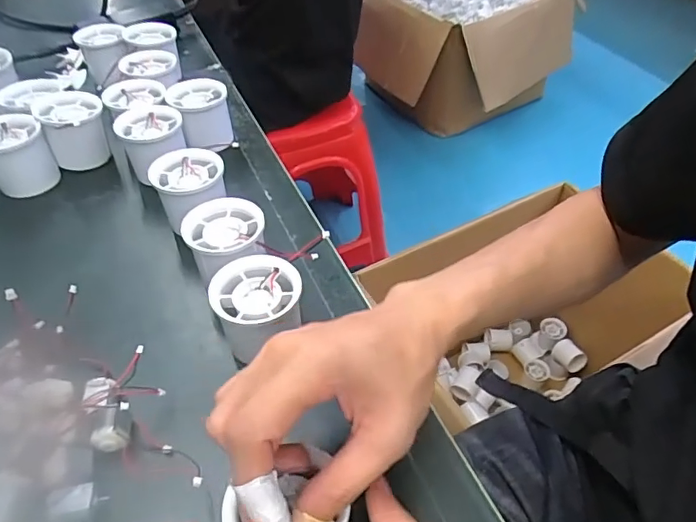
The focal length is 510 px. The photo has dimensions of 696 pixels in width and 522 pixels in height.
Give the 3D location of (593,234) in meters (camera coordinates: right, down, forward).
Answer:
(0.174, -0.018, 0.351)

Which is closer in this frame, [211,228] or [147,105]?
[211,228]

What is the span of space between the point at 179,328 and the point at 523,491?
11.88 inches

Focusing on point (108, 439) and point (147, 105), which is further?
point (147, 105)

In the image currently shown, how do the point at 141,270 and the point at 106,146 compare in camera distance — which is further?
the point at 106,146

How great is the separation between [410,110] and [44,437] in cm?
166.1

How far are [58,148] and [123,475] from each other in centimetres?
32.9

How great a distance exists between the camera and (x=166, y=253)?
0.429m

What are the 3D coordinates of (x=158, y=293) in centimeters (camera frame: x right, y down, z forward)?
(-14.4, 2.5, 39.7)

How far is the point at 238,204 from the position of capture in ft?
1.268

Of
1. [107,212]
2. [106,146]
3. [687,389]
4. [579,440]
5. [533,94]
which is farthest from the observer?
[533,94]

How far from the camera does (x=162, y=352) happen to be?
35.5 centimetres

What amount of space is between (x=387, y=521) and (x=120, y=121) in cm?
40.9

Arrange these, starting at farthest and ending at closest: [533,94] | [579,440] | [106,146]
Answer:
[533,94], [106,146], [579,440]

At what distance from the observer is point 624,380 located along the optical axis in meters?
0.435

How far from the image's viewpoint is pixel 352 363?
21.4cm

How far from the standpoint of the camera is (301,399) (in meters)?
0.199

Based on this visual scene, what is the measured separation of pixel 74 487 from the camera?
0.915 ft

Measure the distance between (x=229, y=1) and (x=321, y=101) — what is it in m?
0.289

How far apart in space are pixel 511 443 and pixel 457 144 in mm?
1615

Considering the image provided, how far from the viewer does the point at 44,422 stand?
293mm

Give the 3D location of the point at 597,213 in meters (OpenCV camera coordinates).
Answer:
(0.180, -0.034, 0.359)

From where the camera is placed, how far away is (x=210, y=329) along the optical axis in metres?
0.366
